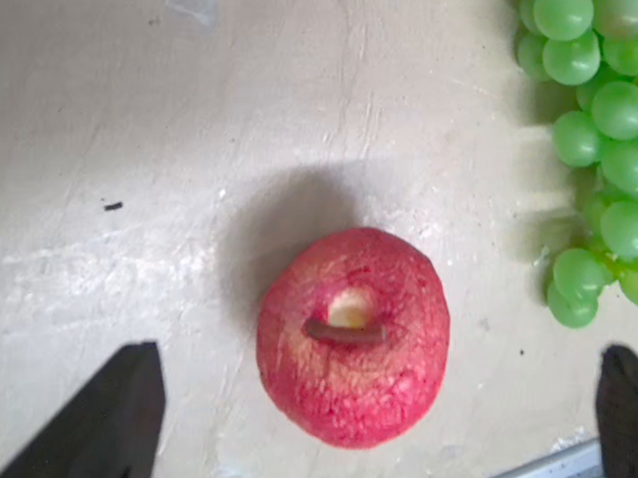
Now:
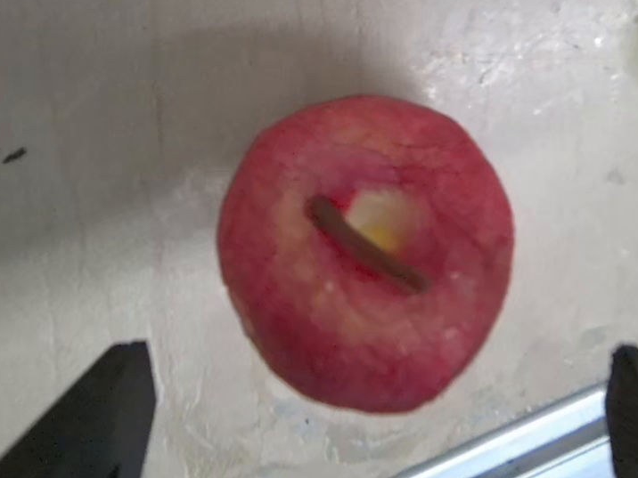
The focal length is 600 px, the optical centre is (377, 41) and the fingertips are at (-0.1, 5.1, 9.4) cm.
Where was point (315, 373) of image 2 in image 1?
[303, 411]
